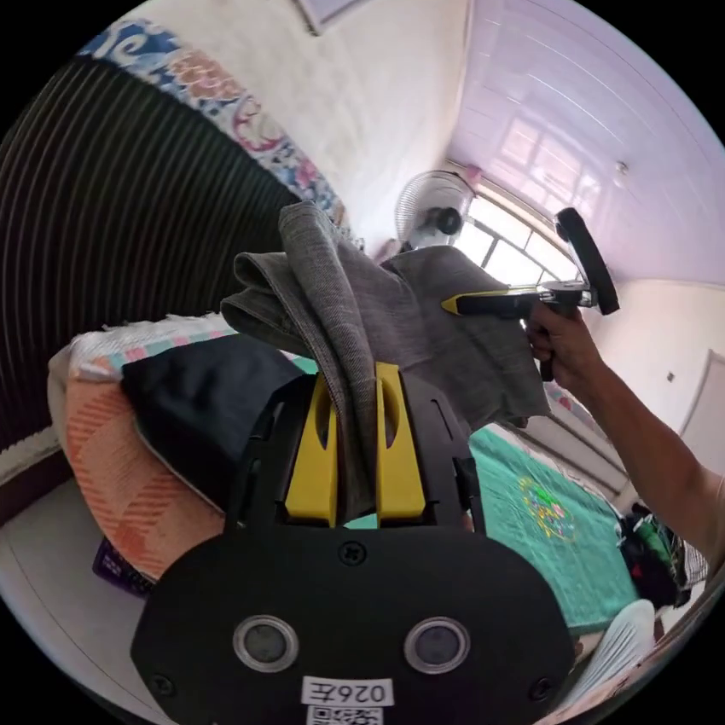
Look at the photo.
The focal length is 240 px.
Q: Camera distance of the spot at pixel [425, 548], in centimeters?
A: That's 4.5 cm.
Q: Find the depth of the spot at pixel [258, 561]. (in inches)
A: Approximately 1.6 in.
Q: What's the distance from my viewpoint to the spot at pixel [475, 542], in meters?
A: That's 0.046 m.
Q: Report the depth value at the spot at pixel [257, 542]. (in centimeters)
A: Roughly 4.5 cm from the viewpoint.
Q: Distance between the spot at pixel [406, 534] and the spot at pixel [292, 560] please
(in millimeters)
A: It's about 28 mm.
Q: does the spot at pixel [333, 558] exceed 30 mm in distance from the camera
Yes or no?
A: yes
